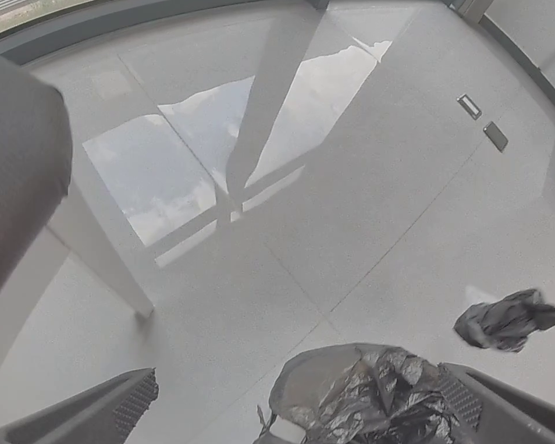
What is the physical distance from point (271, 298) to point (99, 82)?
61.4cm

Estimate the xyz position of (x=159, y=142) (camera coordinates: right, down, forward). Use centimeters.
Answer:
(-24.4, -16.2, 58.8)

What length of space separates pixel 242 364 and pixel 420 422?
0.287 meters

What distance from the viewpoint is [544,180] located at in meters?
1.089

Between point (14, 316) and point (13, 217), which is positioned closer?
point (13, 217)

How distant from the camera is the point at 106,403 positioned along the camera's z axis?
0.069 metres

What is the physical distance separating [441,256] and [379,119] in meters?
0.428

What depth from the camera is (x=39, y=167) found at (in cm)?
8.4

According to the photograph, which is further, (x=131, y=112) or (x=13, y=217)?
(x=131, y=112)

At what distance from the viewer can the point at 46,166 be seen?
3.36 inches

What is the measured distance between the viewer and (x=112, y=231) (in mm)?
493

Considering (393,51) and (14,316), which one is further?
(393,51)

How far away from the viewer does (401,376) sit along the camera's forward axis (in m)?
0.287

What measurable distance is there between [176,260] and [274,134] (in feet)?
1.203

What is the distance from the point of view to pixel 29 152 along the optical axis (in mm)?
83

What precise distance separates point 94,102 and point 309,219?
53.5 cm

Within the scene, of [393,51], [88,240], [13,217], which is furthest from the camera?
[393,51]

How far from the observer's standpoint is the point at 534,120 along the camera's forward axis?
4.479 feet

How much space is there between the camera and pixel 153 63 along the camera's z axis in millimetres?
669

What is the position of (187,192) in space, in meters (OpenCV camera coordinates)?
(-0.173, -0.057, 0.565)

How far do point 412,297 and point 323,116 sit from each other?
1.638 ft

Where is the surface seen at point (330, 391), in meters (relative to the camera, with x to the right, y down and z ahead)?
(0.050, 0.165, 0.265)

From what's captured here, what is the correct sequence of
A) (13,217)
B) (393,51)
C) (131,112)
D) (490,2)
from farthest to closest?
(490,2) → (393,51) → (131,112) → (13,217)
